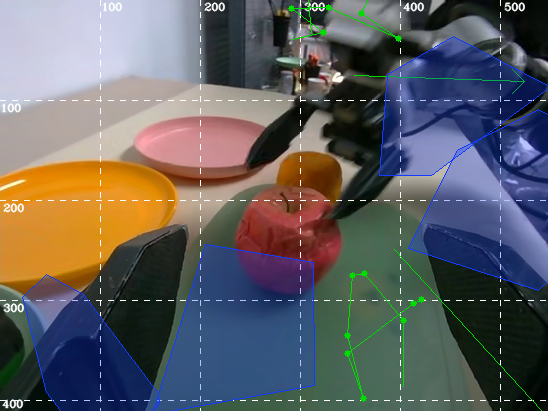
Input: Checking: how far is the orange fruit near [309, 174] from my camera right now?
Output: Approximately 31.6 centimeters
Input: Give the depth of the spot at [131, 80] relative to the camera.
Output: Approximately 83.7 centimeters
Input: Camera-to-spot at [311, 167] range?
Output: Approximately 31.8 centimeters
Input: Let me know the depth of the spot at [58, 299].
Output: Approximately 23.5 centimeters
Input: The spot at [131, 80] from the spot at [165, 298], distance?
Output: Approximately 89.0 centimeters
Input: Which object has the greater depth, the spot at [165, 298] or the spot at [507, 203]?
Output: The spot at [507, 203]
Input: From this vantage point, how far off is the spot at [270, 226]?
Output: Approximately 21.8 centimeters
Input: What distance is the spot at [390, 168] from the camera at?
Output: Approximately 22.1 centimeters
